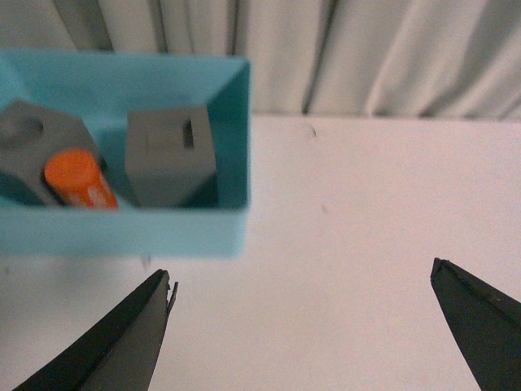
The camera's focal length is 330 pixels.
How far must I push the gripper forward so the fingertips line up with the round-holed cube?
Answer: 0.239 metres.
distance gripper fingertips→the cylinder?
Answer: 0.287 metres.
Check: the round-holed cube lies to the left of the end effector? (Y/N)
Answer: Y.
